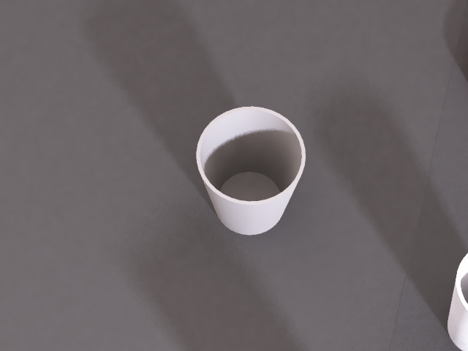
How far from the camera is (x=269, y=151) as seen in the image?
1015mm

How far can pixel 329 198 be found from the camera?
41.04 inches

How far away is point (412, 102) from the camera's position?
108.3 centimetres

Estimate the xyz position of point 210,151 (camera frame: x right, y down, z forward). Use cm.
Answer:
(-1.9, -2.0, 98.6)

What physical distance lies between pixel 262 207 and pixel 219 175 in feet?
0.29

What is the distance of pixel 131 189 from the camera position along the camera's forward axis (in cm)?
104.6

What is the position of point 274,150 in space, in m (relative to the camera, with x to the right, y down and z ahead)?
(0.035, -0.021, 1.008)

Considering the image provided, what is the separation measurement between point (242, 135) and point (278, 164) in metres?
0.04

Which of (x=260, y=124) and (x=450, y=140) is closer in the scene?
(x=260, y=124)

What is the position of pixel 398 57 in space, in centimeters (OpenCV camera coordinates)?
(15.3, -11.0, 110.3)

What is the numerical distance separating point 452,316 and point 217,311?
195mm

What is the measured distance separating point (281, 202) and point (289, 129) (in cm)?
6.1

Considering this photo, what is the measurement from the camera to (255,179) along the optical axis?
1.05 metres

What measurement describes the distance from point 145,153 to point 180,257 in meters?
0.10

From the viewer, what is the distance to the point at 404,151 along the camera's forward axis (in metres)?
1.06

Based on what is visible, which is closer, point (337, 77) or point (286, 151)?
point (286, 151)

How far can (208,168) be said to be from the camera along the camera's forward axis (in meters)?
0.99

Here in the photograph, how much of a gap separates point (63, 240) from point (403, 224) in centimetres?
29.5

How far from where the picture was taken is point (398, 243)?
3.361 ft

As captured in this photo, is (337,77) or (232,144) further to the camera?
(337,77)

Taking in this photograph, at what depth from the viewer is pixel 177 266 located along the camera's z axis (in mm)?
1016
